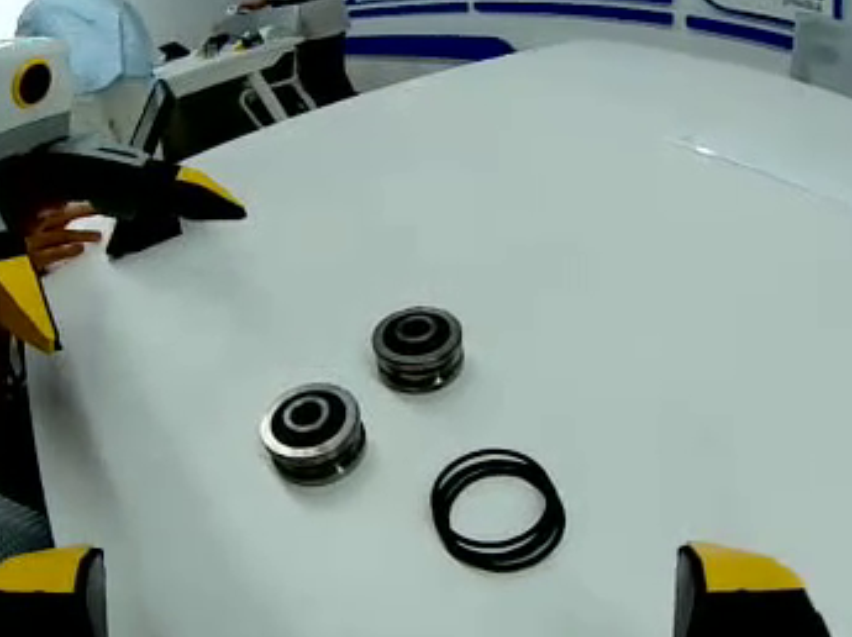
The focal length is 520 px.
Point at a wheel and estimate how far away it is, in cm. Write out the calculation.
Position in the image: (312, 430)
Edges: (269, 456), (360, 411)
Size in the image = sqrt((360 - 269)^2 + (456 - 411)^2) = 102 px
Physical size ≈ 4.0 cm
Distance from the camera = focal length * physical size / size in the image = 520 * 4.0 / 102 = 20.4 cm
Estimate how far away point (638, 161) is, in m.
0.417
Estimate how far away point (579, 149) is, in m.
0.456
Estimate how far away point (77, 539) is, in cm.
18.4
